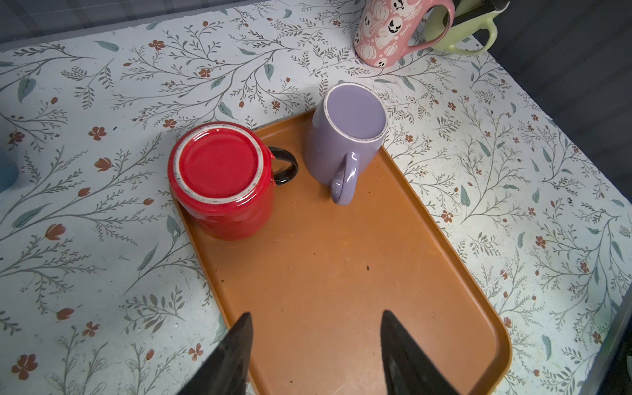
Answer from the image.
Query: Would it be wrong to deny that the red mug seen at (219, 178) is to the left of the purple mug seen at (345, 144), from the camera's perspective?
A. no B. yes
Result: B.
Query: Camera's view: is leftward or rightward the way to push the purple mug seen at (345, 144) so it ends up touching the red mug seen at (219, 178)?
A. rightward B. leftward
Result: B.
